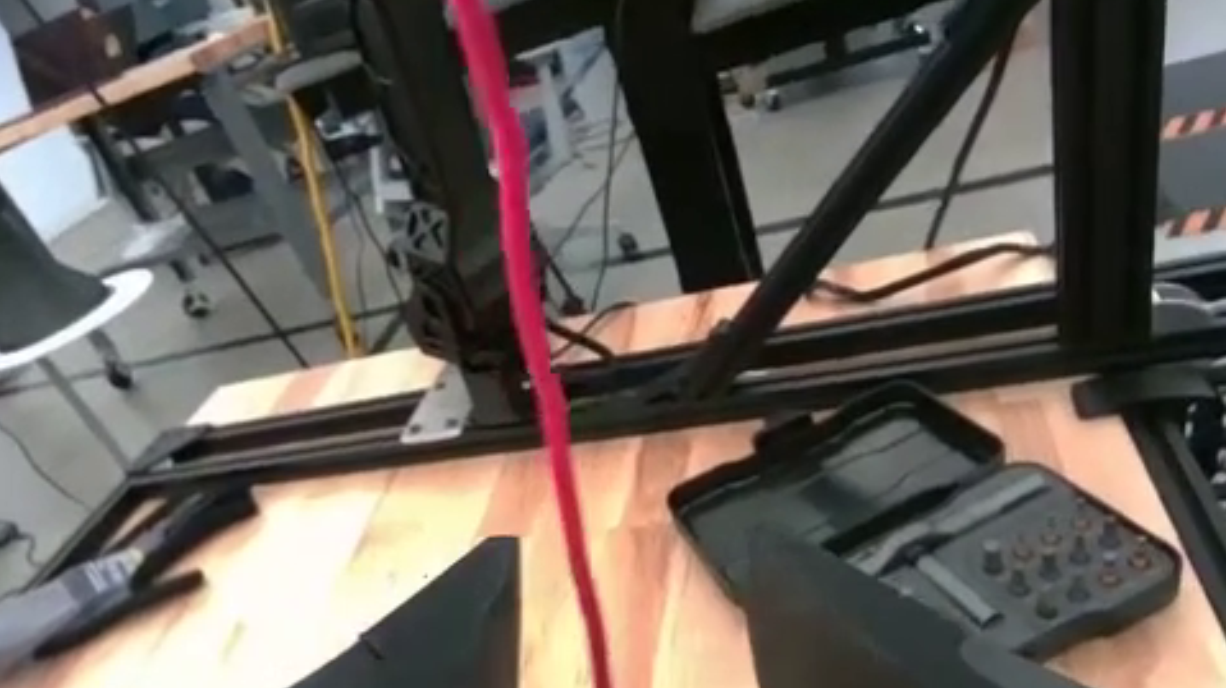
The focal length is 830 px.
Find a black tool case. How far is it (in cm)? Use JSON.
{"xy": [889, 484], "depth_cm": 43.5}
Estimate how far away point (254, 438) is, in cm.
72.5
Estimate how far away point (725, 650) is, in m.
0.395
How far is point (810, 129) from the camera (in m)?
3.041
